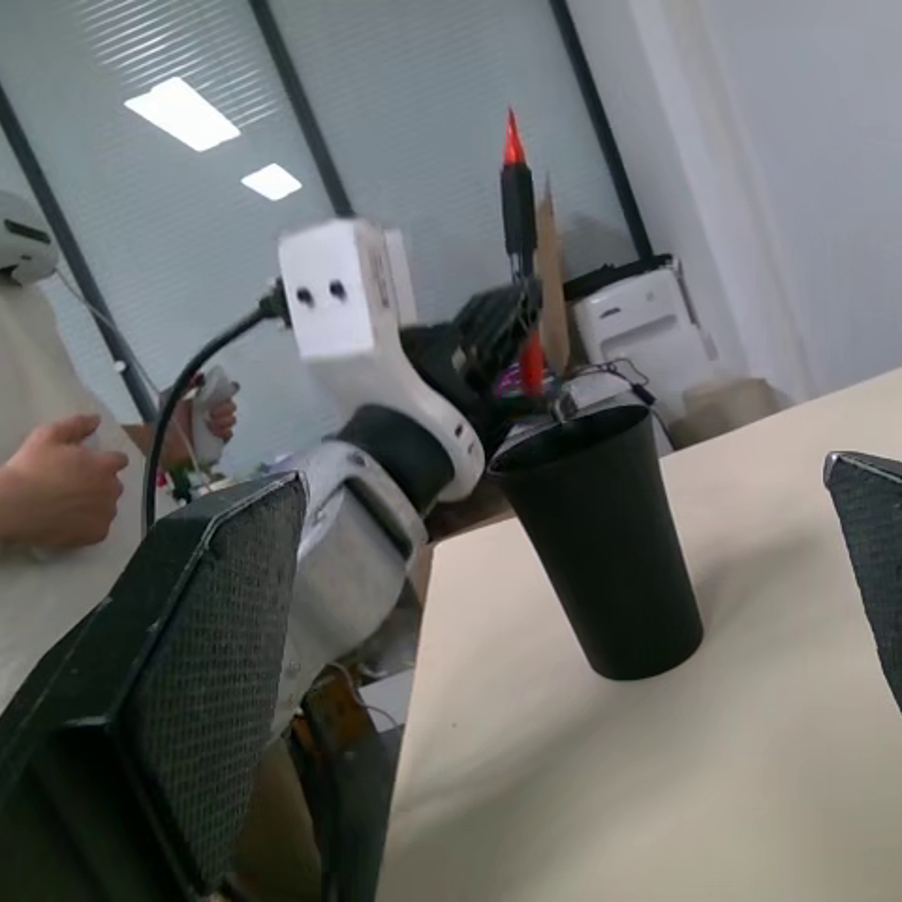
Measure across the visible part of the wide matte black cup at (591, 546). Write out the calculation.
True size ≈ 6.3 cm
Edges: (540, 559), (675, 526)
Size in pixels = √((675 - 540)² + (559 - 526)²) = 139 px
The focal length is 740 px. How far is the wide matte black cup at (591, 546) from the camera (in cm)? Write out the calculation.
Depth = focal length · true size / size in pixels = 740 · 6.3 / 139 = 33.5 cm
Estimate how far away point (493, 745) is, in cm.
34.2
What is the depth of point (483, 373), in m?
0.293
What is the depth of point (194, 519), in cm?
7.4
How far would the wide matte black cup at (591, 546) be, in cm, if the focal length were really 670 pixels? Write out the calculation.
Depth = focal length · true size / size in pixels = 670 · 6.3 / 139 = 30.4 cm
